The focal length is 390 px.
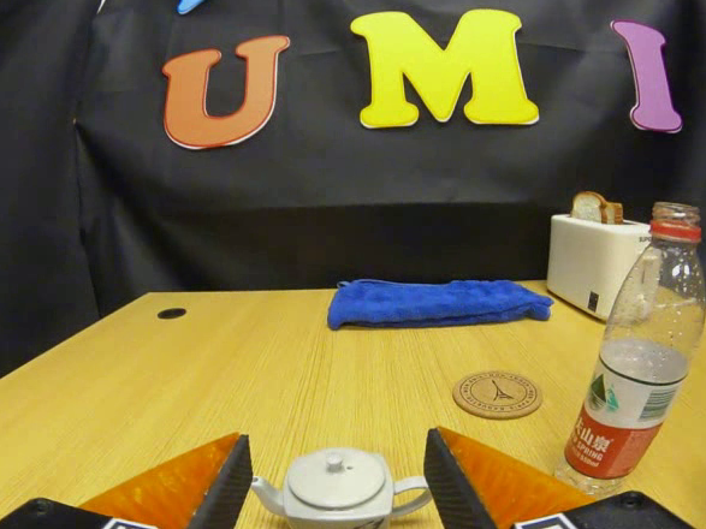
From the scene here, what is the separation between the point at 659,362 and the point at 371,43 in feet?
2.42

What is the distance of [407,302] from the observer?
54.7 cm

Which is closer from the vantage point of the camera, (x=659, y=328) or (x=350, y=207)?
(x=659, y=328)

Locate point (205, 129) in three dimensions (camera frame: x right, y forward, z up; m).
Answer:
(-0.305, 0.717, 0.325)

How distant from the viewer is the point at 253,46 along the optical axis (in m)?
0.69

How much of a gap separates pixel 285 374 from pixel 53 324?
0.66 meters

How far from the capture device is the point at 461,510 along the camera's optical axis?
88 millimetres

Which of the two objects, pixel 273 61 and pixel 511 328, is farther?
pixel 273 61

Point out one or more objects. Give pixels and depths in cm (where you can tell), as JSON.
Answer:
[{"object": "teapot", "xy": [339, 499], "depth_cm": 14.9}, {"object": "round coaster", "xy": [499, 393], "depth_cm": 33.1}, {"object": "water bottle", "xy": [640, 348]}, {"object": "tabletop", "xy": [249, 370], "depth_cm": 41.0}]

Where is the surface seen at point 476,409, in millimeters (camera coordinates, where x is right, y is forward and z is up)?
(113, 310, -146)

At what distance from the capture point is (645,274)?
0.17 m

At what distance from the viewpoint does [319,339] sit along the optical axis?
0.50m

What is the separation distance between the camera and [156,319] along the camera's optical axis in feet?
1.92

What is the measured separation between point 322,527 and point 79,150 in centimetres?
97.3

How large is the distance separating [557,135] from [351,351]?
0.56 metres

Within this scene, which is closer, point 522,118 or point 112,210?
point 522,118

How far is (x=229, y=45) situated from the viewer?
696mm

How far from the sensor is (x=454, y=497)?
3.77 inches
